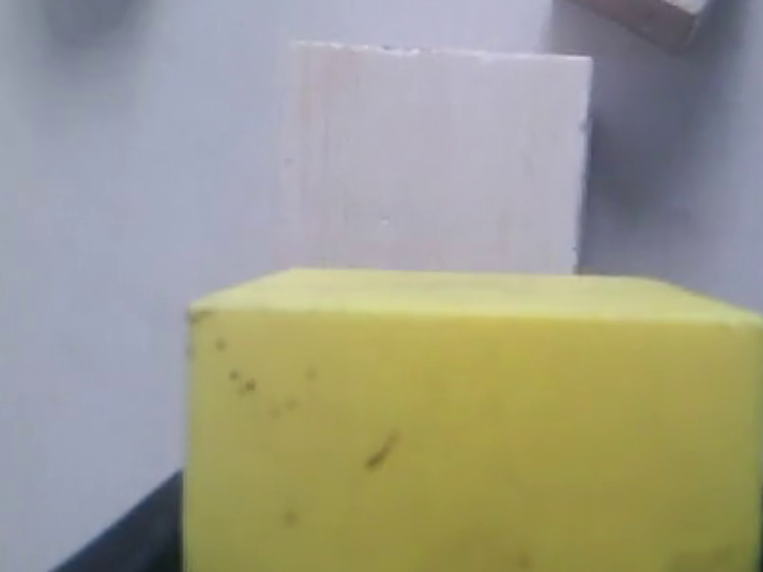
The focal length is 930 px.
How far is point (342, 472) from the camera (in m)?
0.09
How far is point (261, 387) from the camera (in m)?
0.09
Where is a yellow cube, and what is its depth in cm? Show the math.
Location: (476, 491)
Edge pixels: (186, 526), (760, 526)
Span in the image = 760 − 186 = 574 px
True span ≈ 5.4 cm
Distance = focal length × true span ÷ span in the image = 930 × 5.4 ÷ 574 = 8.7 cm
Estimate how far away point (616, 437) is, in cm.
8.7
